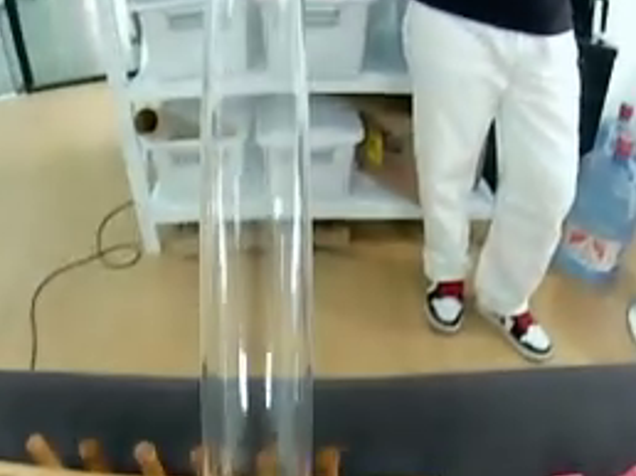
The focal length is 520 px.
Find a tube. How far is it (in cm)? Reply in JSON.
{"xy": [252, 87], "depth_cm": 9.6}
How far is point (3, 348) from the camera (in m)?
1.46
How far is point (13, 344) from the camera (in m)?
1.47
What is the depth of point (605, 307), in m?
1.44
